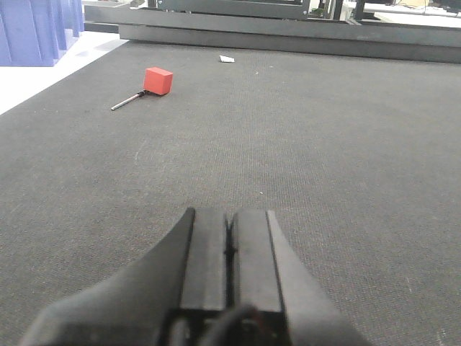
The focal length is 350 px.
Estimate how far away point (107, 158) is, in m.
0.41
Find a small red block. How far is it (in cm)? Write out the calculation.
Position in the image: (157, 81)
Endpoints: (145, 78), (170, 83)
Apparent size = sqrt((170 - 145)^2 + (83 - 78)^2) = 25 px
Physical size ≈ 4.4 cm
Depth = focal length * physical size / apparent size = 350 * 4.4 / 25 = 61.6 cm
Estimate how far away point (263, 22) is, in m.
0.98
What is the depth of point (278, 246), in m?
0.10
